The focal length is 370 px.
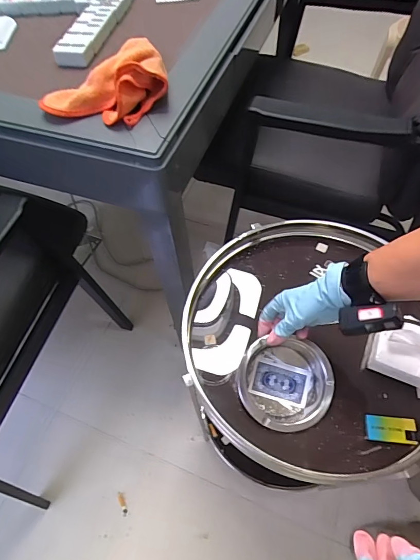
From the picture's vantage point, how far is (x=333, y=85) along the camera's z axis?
107.7 centimetres

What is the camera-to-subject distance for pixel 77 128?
51.7 centimetres

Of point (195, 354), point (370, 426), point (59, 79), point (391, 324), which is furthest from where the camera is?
point (195, 354)

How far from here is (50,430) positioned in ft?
3.641

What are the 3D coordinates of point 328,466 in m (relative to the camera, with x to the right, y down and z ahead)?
(0.168, 0.266, 0.523)

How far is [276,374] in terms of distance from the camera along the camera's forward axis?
24.18 inches

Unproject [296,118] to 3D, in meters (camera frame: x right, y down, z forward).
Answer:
(0.157, -0.294, 0.670)

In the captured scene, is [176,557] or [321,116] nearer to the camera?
[321,116]

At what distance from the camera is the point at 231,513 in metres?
0.931

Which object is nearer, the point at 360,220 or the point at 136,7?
the point at 136,7

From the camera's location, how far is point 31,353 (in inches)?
31.05

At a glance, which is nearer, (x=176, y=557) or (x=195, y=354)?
(x=176, y=557)

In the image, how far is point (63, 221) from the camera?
2.651 feet

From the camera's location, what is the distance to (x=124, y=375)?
3.748ft

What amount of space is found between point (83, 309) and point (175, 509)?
25.84 inches

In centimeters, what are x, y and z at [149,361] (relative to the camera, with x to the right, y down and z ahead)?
(-19.0, 25.6, 115.5)

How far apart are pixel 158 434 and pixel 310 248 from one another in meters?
0.677

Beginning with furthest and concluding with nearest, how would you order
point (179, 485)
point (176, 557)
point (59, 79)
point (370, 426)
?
point (179, 485) > point (176, 557) > point (59, 79) > point (370, 426)

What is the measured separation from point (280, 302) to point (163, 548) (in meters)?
0.731

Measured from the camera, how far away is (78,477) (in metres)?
0.969

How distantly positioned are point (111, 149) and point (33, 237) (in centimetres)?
32.1

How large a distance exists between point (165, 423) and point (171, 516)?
0.224 meters

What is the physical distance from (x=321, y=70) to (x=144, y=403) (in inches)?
43.32
